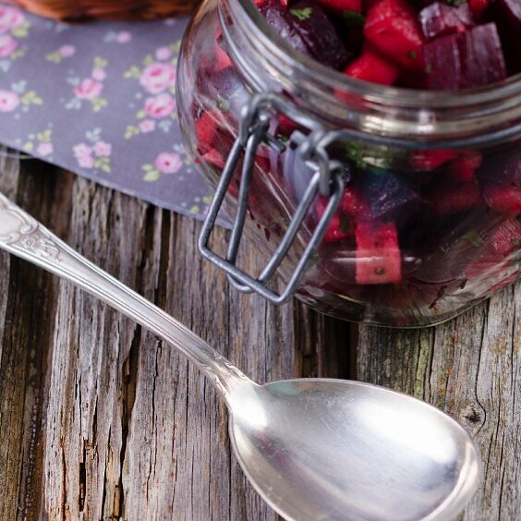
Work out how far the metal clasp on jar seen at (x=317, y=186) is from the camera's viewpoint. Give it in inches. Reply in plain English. It's about 12.9 inches away.
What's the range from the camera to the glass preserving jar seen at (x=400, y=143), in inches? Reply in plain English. Maybe 13.1 inches.
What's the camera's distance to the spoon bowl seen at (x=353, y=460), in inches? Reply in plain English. 14.2 inches, roughly.
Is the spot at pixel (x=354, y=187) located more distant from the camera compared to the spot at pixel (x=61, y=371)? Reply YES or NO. NO.
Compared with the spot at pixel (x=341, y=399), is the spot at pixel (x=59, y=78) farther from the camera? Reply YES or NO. YES.
